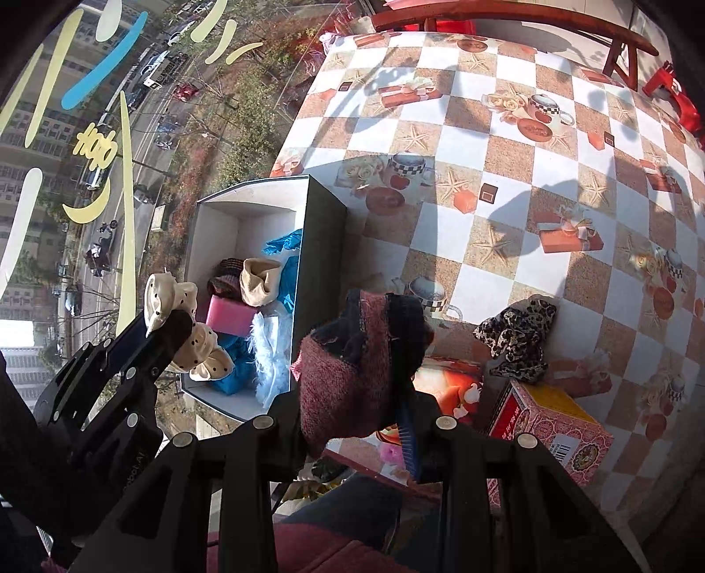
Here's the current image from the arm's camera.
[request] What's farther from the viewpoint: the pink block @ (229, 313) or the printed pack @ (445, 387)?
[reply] The pink block is farther.
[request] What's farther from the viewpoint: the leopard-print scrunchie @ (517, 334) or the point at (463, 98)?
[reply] The point at (463, 98) is farther.
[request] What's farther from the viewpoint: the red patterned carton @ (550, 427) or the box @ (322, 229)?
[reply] The box is farther.
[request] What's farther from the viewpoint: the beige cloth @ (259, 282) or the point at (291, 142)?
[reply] The point at (291, 142) is farther.
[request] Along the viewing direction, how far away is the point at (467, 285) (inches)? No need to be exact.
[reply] Estimated at 12in.
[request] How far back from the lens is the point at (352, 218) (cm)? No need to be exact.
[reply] 35cm or so.
